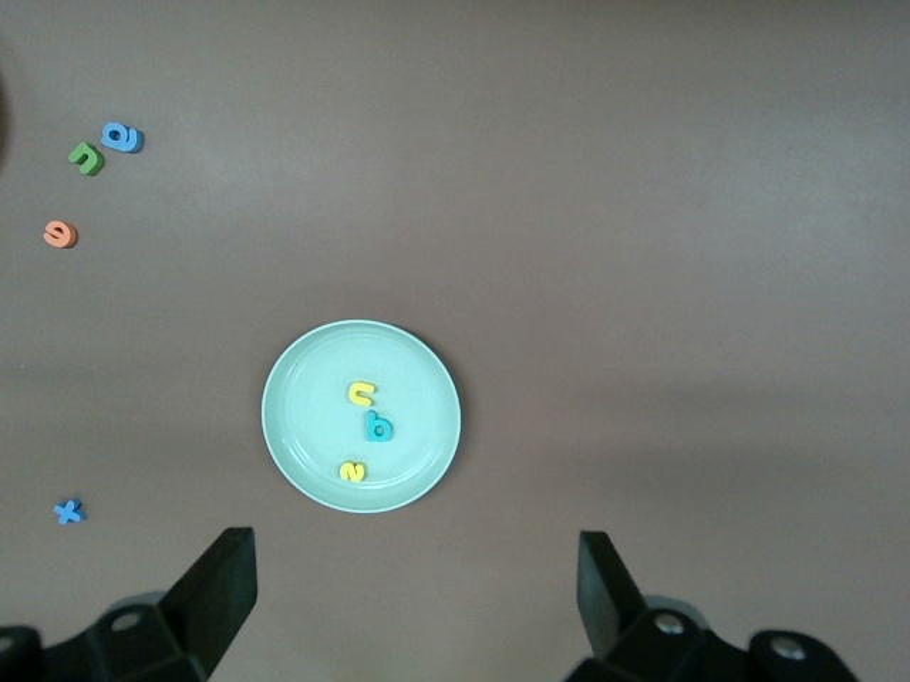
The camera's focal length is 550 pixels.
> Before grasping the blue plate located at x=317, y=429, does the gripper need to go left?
Yes
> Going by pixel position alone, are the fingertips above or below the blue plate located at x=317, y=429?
Below
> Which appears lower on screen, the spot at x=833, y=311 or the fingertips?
The fingertips
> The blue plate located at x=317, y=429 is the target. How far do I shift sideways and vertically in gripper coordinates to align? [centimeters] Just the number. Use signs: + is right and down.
[-13.1, 7.7]
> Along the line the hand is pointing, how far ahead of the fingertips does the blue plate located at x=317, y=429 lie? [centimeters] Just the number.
40.1
